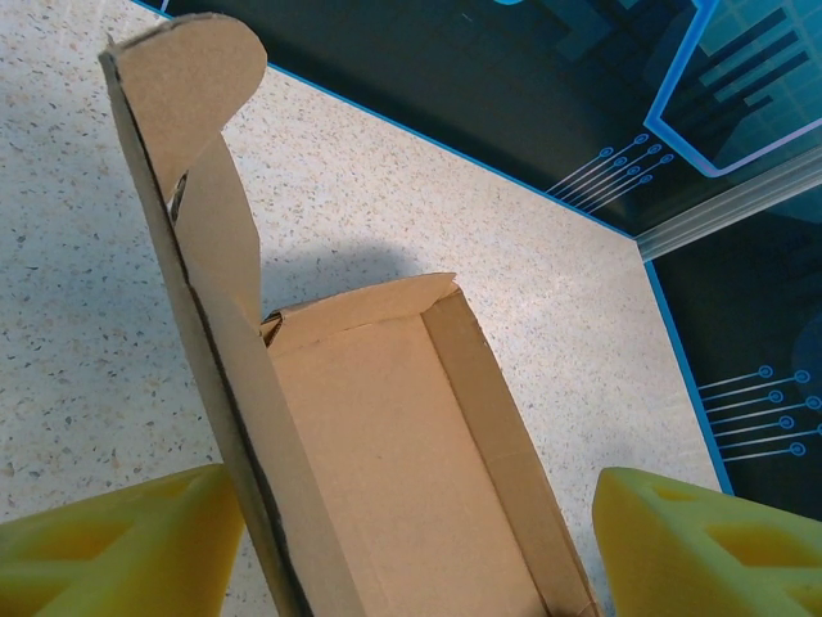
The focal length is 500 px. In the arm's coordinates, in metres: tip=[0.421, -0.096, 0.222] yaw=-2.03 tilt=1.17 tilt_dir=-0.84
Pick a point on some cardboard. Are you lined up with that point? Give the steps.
Cardboard: pixel (394, 494)
Where the gripper would land if lowered straight down: (125, 560)
Offset right in the picture ≈ 0.155 m
Offset up in the picture ≈ 0.050 m
Picture right, in the arm's axes = (cos(yaw), sin(yaw)) = (cos(-2.03), sin(-2.03)) = (-0.443, -0.896)
Picture up, in the arm's axes = (-sin(yaw), cos(yaw)) = (0.896, -0.443)
Move = offset right · picture right + offset up · picture up = 0.155 · (-0.443, -0.896) + 0.050 · (0.896, -0.443) = (-0.024, -0.161) m
Goal = tip + move = (0.421, -0.096) + (-0.024, -0.161) = (0.397, -0.257) m
Length of the move = √((-0.024)² + (-0.161)²) = 0.163 m
Lined up (within 0.02 m)? 0.163 ≥ 0.02, so no
